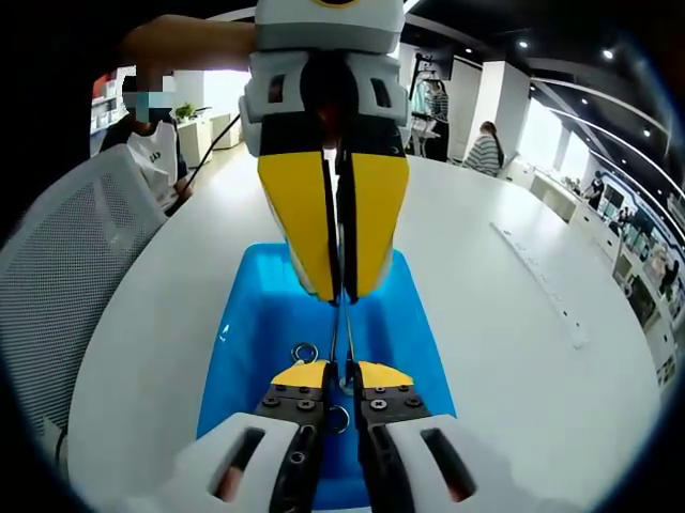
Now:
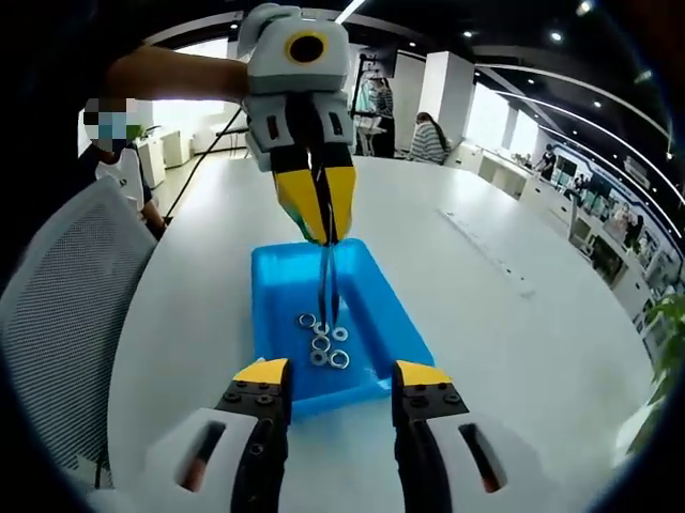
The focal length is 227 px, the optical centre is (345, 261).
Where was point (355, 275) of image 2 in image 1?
[386, 299]
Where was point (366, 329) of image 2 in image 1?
hidden
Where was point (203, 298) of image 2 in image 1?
[192, 296]
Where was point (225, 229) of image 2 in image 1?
[241, 216]
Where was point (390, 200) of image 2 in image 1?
[441, 206]
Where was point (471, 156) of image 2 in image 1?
[523, 174]
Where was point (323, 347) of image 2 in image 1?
hidden
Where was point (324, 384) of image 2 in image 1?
hidden
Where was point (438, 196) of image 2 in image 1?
[493, 209]
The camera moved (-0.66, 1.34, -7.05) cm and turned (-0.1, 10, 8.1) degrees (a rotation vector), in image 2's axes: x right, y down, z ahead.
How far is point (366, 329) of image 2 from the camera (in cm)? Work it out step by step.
Same point in image 1: hidden, so can't triangulate
Depth ≈ 22.0 cm
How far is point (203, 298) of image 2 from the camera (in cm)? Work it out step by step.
Same point in image 1: (192, 296)
Lens distortion: too large to triangulate
Depth ≈ 22.4 cm
